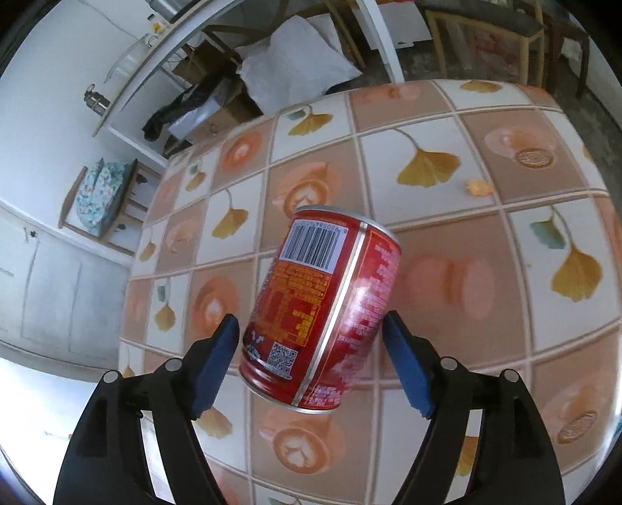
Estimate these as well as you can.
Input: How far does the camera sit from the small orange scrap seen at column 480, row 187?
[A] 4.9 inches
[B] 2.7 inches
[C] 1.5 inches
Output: [A]
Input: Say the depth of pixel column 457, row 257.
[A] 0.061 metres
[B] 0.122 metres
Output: [B]
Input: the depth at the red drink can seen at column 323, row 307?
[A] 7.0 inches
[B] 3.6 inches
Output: [B]
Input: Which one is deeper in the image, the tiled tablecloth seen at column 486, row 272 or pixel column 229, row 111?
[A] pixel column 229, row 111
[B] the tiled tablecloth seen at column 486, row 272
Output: [A]
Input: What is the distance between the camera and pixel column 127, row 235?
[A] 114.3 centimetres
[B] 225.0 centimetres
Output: [A]
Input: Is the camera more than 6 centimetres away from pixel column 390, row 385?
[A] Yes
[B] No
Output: [A]
